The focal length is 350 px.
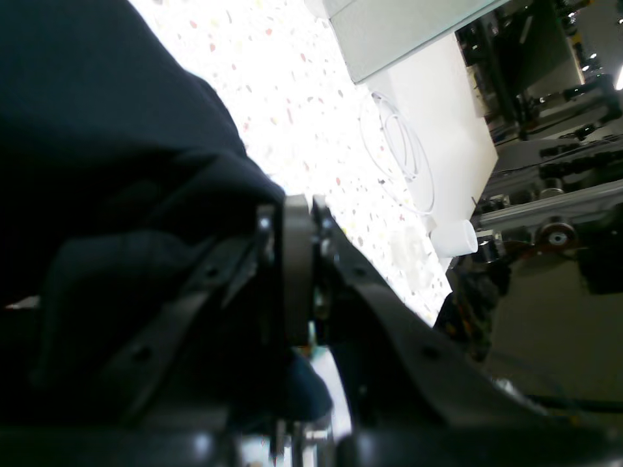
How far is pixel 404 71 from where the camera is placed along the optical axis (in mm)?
809

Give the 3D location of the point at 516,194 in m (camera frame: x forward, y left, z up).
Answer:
(1.108, -0.619, 0.119)

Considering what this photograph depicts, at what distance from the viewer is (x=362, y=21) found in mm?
538

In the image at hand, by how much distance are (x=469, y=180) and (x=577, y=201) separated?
0.948 feet

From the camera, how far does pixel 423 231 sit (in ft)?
2.134

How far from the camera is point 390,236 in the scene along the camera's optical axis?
0.547 m

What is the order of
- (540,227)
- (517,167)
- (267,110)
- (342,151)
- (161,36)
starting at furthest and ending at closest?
(517,167) > (540,227) > (342,151) > (267,110) > (161,36)

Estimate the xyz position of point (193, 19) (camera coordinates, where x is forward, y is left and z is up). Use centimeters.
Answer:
(33.6, 11.5, 20.7)

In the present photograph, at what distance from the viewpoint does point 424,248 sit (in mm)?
629

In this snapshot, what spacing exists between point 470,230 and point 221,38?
1.681 ft

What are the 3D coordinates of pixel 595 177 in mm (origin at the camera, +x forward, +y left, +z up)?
(1258, -966, 192)

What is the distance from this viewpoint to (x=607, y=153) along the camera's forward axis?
4.305 ft

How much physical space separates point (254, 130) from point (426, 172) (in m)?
0.487

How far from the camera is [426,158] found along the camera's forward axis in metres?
0.782

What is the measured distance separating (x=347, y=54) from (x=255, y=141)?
0.307m

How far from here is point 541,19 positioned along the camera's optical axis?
1.299m

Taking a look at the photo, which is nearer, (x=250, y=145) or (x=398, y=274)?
(x=250, y=145)

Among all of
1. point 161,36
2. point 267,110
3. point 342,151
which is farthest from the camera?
point 342,151

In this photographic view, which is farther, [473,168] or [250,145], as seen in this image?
[473,168]

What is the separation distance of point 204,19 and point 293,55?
5.46 inches

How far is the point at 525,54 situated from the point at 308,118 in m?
1.341

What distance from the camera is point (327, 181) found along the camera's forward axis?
45.2 centimetres

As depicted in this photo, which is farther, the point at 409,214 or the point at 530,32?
the point at 530,32
